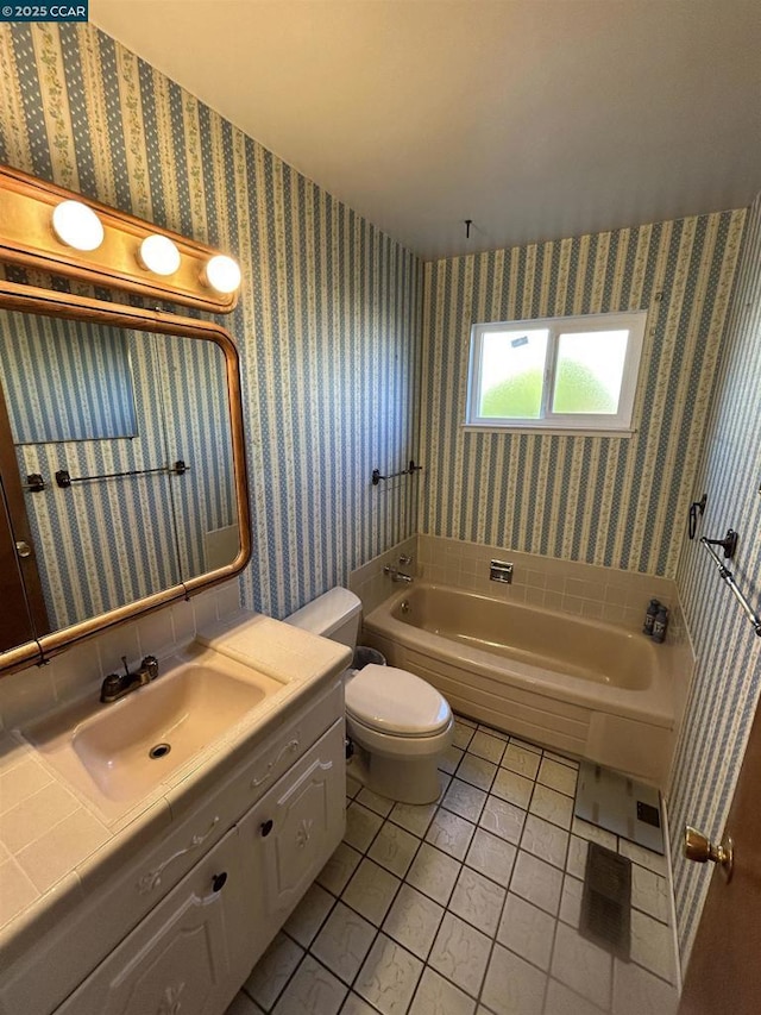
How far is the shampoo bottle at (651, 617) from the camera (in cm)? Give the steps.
Edges: (655, 599), (645, 634)
True size ≈ 19.4 cm
Apparent size = √((655 − 645)² + (634 − 599)²) = 36 px
Focal length ≈ 410 px
Depth = focal length × true size / apparent size = 410 × 19.4 / 36 = 220.9 cm
